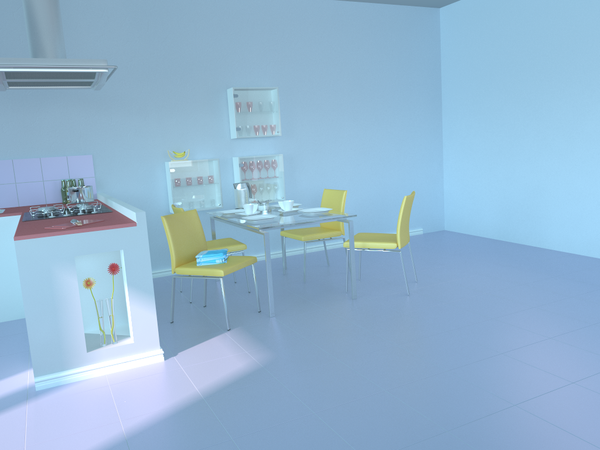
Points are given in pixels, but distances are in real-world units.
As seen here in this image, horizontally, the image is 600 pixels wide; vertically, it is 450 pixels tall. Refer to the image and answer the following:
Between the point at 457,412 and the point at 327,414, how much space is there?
0.51m

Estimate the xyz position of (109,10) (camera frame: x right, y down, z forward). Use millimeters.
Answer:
(-1564, -1767, 4275)

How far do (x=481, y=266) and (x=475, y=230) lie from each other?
142 centimetres

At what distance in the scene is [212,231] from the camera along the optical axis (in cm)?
433

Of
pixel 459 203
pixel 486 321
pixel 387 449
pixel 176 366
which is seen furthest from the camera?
pixel 459 203

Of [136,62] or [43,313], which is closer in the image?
[43,313]

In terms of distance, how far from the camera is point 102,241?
2.57 metres

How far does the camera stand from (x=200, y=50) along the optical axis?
15.2 ft

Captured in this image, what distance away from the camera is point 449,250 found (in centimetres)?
501

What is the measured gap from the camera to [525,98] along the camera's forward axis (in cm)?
484

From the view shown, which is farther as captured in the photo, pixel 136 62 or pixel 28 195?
pixel 136 62

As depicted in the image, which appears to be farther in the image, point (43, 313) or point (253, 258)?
point (253, 258)

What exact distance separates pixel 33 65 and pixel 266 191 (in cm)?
244

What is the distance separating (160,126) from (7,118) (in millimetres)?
1170

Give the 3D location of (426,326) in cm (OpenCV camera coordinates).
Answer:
(73, 59, 302)

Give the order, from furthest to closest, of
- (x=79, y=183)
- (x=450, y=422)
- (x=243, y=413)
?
(x=79, y=183)
(x=243, y=413)
(x=450, y=422)

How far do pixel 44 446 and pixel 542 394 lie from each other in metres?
2.00

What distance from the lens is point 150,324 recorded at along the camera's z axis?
2.72 metres

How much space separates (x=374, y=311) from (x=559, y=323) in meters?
1.07

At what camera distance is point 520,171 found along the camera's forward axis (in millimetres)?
5003

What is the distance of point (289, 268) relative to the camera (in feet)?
15.4

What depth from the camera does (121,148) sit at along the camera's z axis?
443 cm

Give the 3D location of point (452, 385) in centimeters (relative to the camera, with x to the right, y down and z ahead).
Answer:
(67, 71, 228)
